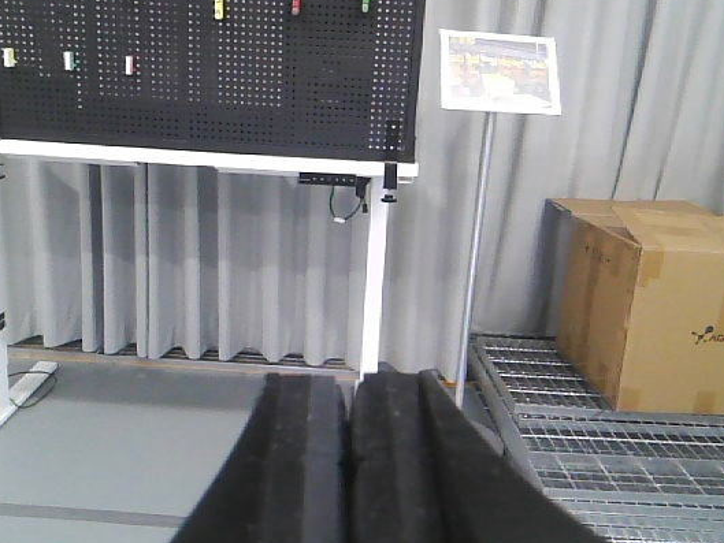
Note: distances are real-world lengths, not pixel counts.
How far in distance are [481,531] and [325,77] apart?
1.447m

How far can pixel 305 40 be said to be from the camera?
1.426 meters

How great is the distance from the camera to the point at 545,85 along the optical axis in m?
1.688

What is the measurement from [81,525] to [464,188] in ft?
4.731

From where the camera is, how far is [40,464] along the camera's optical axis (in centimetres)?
176.8

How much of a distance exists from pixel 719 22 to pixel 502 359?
1.289 m

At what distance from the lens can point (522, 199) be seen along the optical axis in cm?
234.6

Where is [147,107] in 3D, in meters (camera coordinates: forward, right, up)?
(1.460, -0.469, 0.359)

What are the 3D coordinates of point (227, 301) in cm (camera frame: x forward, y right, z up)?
(230.5, -45.7, -10.3)

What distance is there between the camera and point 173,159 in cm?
147.1

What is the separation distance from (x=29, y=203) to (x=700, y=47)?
2271 mm

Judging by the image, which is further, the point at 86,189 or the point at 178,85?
the point at 86,189

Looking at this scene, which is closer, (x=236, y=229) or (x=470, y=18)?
(x=470, y=18)

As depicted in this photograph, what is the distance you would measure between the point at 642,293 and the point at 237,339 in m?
1.331

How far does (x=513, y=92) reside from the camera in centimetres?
166.6

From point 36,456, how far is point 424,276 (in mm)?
1275

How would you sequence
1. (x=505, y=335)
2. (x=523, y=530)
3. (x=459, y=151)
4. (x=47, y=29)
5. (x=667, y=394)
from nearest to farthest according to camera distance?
(x=523, y=530), (x=47, y=29), (x=667, y=394), (x=459, y=151), (x=505, y=335)

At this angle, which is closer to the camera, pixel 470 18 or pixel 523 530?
pixel 523 530

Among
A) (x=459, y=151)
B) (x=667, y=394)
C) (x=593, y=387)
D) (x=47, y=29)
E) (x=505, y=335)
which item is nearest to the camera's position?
(x=47, y=29)

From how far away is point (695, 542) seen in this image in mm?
1617

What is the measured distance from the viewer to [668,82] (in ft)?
7.413

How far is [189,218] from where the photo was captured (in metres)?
2.221

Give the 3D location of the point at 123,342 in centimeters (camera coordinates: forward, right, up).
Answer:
(238.5, -83.7, -25.0)
